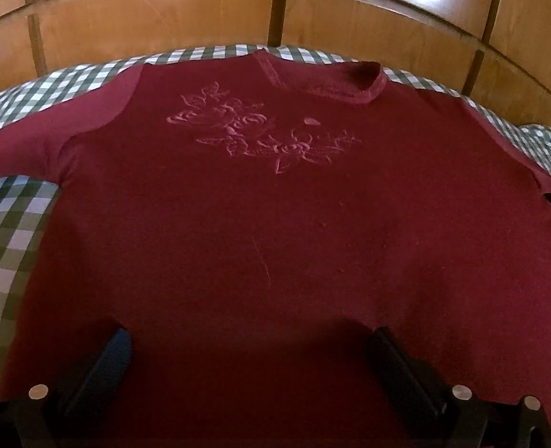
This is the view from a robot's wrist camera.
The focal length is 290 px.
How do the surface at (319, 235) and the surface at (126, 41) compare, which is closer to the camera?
The surface at (319, 235)

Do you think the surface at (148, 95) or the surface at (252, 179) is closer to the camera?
The surface at (252, 179)

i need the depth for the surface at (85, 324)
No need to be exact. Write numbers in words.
Nine centimetres

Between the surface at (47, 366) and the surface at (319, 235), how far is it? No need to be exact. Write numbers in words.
Thirteen centimetres

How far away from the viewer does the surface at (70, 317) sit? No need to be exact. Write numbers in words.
Nine centimetres

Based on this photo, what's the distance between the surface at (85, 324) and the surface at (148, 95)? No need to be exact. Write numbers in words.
Eighteen centimetres

